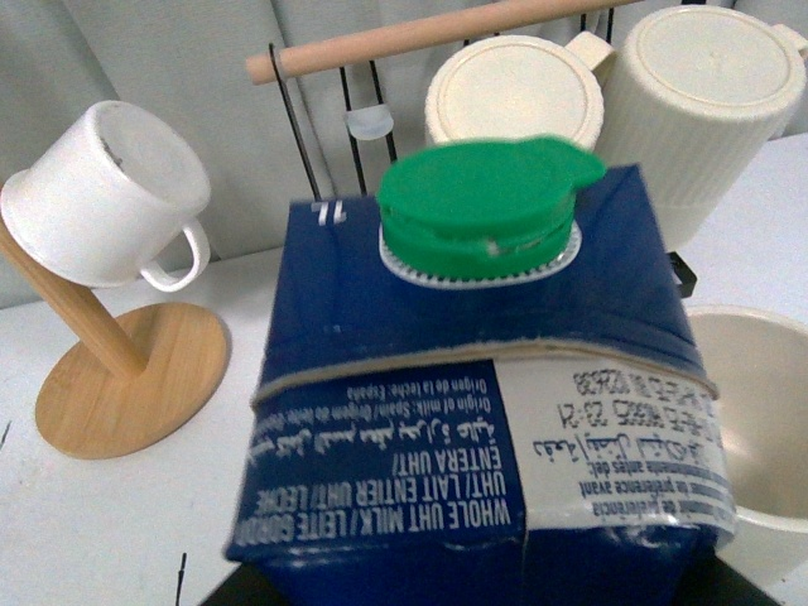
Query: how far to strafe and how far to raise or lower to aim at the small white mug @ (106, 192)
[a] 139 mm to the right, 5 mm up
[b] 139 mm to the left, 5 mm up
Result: [b]
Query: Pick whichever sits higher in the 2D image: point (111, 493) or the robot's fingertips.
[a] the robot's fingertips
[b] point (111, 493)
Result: [a]
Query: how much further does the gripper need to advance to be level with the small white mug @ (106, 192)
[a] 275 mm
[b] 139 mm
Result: [b]
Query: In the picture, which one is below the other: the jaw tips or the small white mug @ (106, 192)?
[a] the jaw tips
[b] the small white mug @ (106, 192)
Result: [a]
